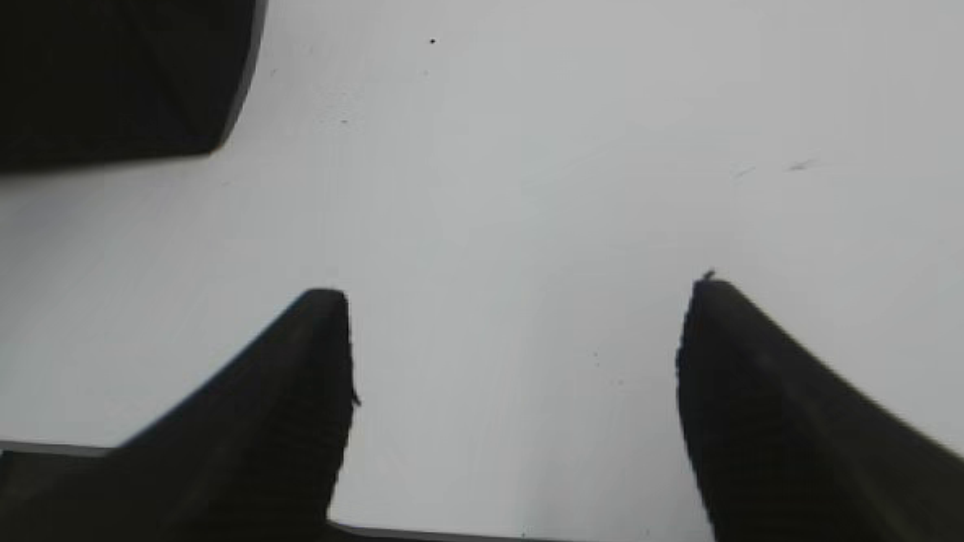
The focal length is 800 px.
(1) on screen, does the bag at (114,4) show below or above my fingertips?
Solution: In the frame, the bag at (114,4) is above the fingertips.
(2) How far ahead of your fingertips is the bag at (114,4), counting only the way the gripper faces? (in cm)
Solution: About 25.8 cm, forward only.
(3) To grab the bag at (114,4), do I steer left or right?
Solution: Left, that's it.
